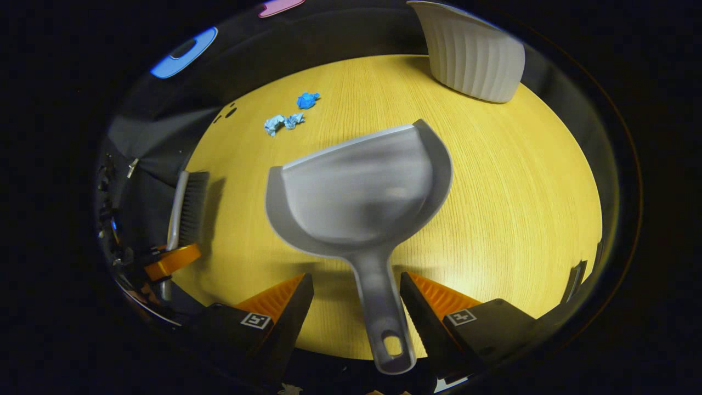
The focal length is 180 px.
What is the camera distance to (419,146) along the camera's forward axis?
0.18 m

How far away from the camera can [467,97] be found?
0.20m

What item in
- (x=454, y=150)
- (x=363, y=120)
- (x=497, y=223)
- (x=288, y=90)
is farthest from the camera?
(x=288, y=90)

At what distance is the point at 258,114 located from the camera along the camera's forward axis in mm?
320

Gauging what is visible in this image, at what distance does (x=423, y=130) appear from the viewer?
173mm

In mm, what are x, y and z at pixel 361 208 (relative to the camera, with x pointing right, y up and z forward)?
(10, -7, 173)

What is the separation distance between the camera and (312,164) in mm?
206

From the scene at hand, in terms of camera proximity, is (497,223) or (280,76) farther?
(280,76)

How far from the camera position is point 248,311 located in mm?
72

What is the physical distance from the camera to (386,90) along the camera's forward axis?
0.24 metres

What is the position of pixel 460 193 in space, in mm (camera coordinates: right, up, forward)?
(113, 9, 157)

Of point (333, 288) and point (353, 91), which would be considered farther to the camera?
point (353, 91)

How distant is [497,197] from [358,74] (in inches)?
14.62

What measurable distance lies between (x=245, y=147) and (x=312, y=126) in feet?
0.48

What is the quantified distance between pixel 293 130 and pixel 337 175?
0.466 feet

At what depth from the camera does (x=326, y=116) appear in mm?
249

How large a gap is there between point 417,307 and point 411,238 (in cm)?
7.6
